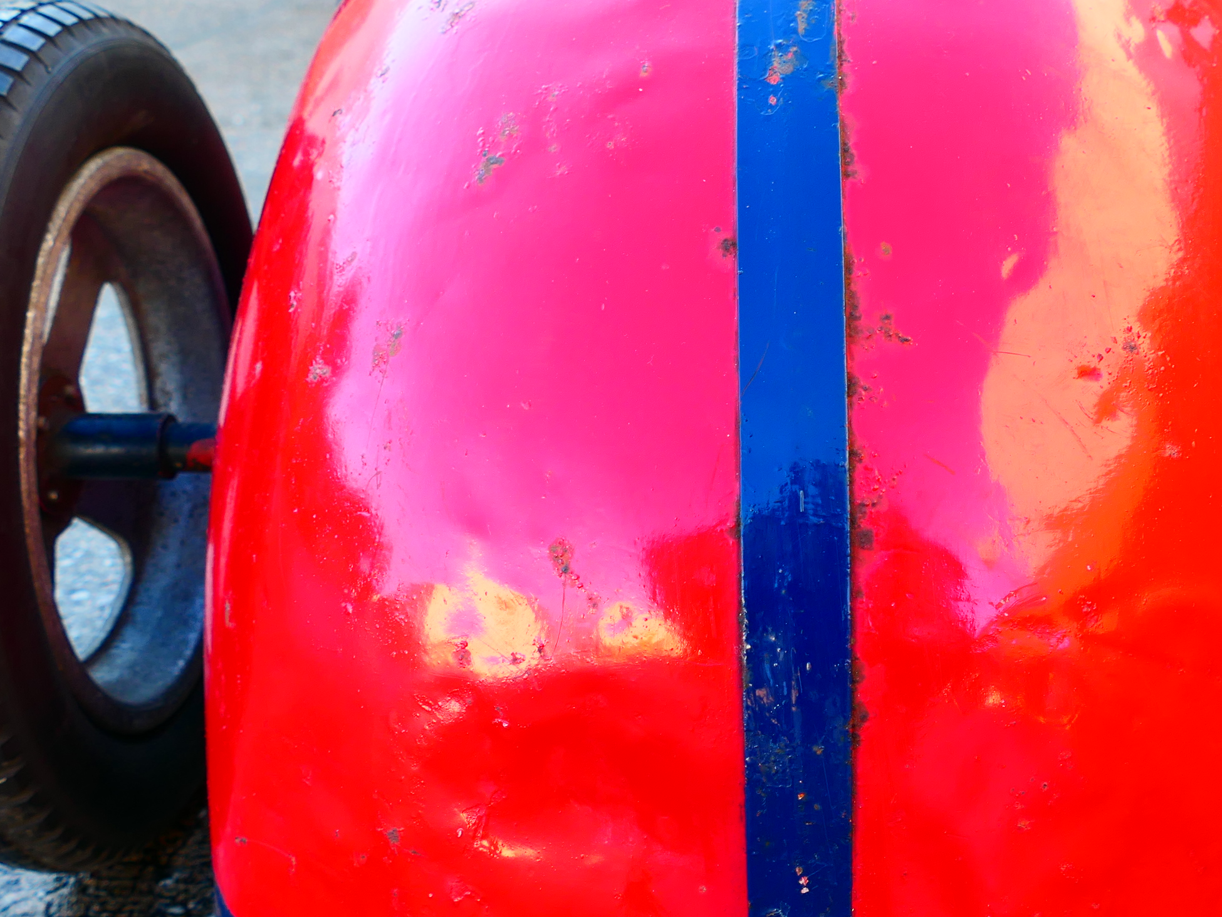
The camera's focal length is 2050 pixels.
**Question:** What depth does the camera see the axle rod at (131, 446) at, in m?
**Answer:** Around 0.823m.

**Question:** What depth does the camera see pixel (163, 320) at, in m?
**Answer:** Around 1.029m.

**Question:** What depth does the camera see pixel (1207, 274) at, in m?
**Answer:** Around 0.639m.

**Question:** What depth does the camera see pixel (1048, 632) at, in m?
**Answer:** Around 0.601m.

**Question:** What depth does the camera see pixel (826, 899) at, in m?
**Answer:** Around 0.599m.

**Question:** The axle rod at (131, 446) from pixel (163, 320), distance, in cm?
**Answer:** approx 22.4cm

